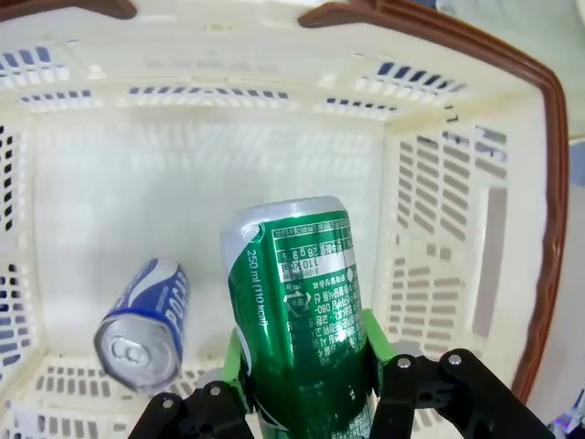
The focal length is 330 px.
which one is more distant pixel (40, 227) or pixel (219, 394)
Pixel (40, 227)
Pixel (118, 53) or pixel (216, 268), which one's closer?
Pixel (118, 53)
Please compute the straight-line distance between pixel (219, 394) and pixel (370, 89). Roughly is fine. Say it as you would aloud.
Twenty centimetres
does the camera sit more than 40 centimetres from pixel (370, 89)
Write 1 for yes and 0 for no.
0
Let me know the depth of pixel (225, 117). Roughly is fine. Say it as you would aloud.
Twenty-eight centimetres
What's the camera's distance to pixel (232, 272)? Roughly is fine. Say it as you would aloud.
Eleven centimetres
